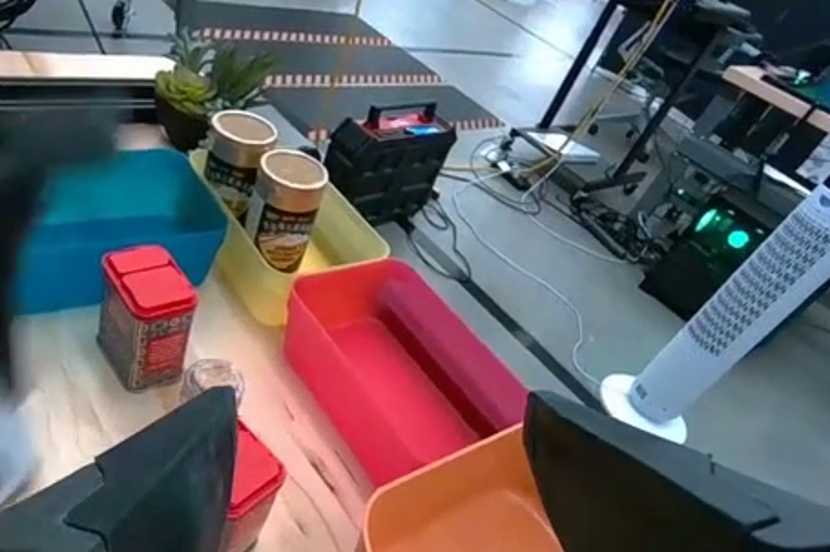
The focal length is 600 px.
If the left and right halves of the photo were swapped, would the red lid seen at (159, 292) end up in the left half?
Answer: No.
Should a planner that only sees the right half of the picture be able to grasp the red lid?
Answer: No.
